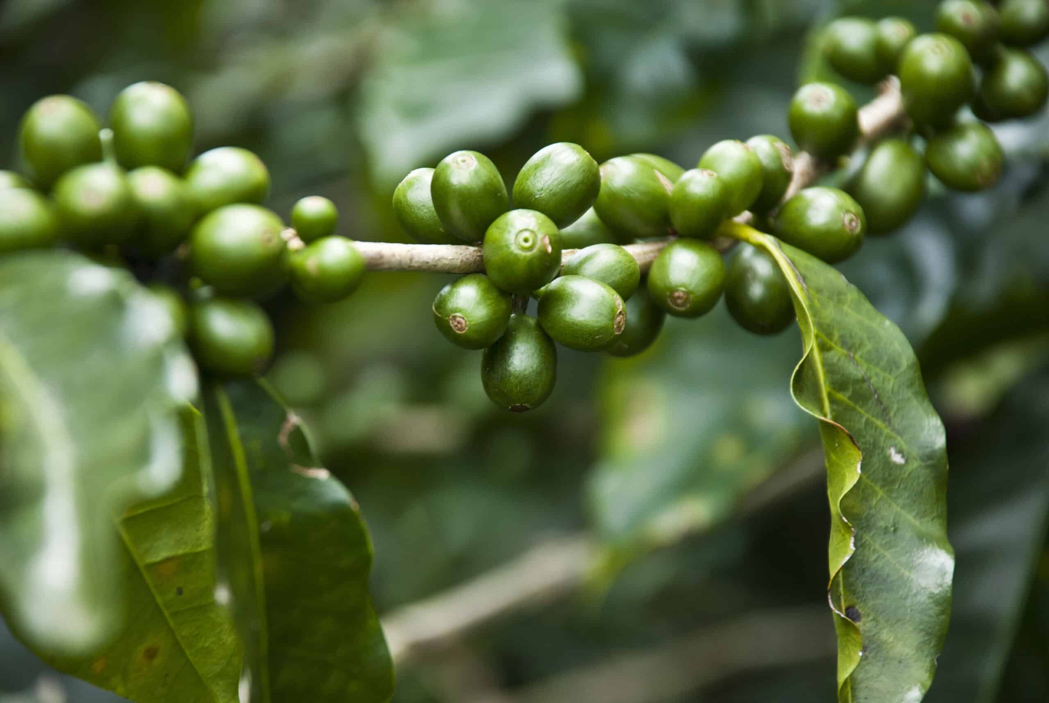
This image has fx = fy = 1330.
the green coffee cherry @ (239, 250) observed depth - 19.1 centimeters
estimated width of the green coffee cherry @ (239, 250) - 1.3 centimeters
